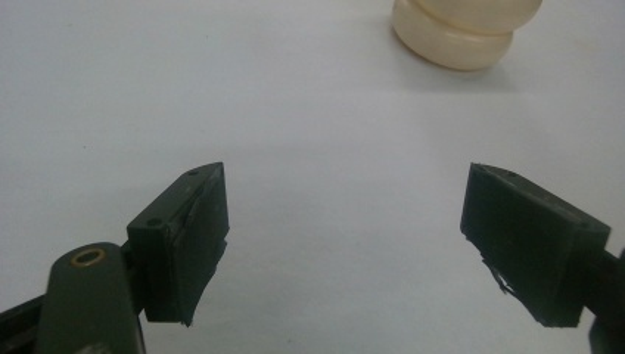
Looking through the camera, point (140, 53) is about 20 centimeters away.
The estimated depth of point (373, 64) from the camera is 25 centimeters.
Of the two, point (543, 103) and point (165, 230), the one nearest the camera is point (165, 230).
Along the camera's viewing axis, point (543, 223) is 7 centimeters out.
